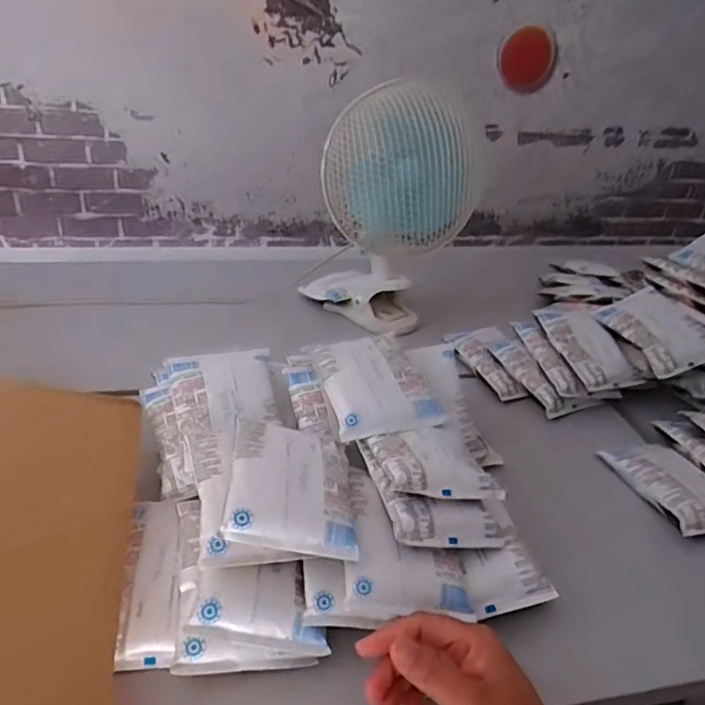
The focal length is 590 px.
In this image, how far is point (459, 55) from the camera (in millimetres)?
1169

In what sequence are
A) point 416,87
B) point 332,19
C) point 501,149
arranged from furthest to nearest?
1. point 501,149
2. point 332,19
3. point 416,87

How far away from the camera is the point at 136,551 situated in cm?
45.8

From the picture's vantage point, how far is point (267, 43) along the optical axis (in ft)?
3.501

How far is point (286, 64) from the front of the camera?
1098mm

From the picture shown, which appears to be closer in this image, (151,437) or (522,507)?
(151,437)

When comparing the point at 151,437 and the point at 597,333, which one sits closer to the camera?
the point at 151,437

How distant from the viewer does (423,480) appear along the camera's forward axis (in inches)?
17.83

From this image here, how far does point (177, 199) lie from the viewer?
46.48 inches

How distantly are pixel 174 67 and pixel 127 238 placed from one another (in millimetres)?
341

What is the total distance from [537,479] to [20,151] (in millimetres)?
1034

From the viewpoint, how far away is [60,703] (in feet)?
1.037

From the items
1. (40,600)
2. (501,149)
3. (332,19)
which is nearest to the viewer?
(40,600)

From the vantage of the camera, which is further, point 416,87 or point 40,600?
point 416,87

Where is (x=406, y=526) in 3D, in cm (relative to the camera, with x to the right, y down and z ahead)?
(4.0, 12.8, 43.8)

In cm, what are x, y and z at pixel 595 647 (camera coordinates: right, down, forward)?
(30.5, 37.1, 74.2)

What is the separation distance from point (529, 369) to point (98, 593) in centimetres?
53.7

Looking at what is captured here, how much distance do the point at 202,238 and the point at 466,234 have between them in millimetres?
606

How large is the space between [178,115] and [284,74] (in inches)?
8.28

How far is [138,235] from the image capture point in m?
1.201

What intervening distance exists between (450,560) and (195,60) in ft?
3.212

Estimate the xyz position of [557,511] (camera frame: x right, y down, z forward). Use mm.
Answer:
(248, 192, 715)

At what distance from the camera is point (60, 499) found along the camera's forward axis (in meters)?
0.409
